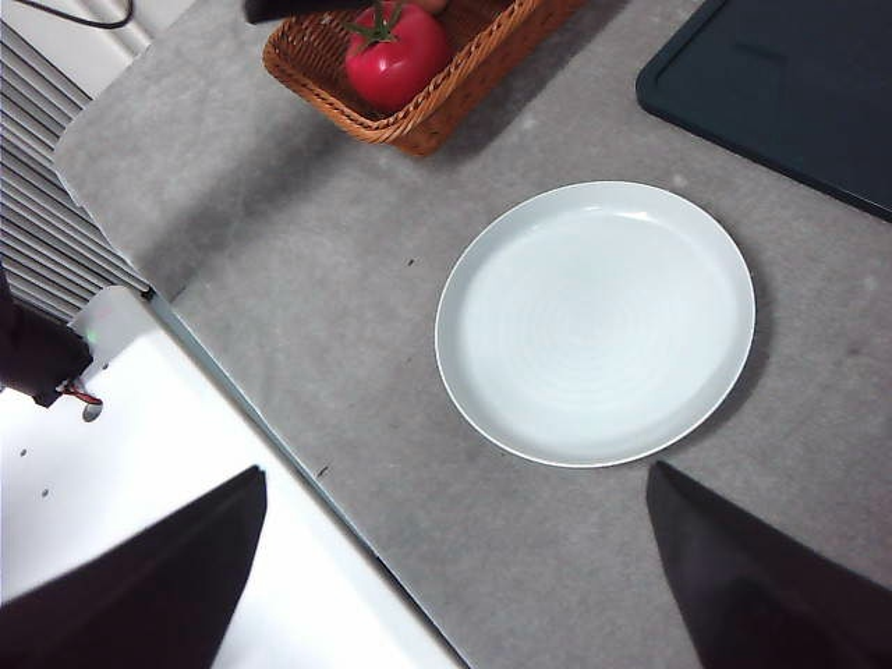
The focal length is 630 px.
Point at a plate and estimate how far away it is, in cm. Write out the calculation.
Position in the image: (595, 321)
Edge pixels: (435, 324), (754, 324)
Span in pixels = 754 − 435 = 319 px
Real span ≈ 18.5 cm
Depth = focal length × real span / span in pixels = 630 × 18.5 / 319 = 36.5 cm
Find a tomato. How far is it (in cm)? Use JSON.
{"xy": [397, 57], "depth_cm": 44.9}
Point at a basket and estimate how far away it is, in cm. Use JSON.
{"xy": [420, 113], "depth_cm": 42.7}
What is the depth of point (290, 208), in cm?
52.4
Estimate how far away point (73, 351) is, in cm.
51.3
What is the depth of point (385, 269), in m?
0.461
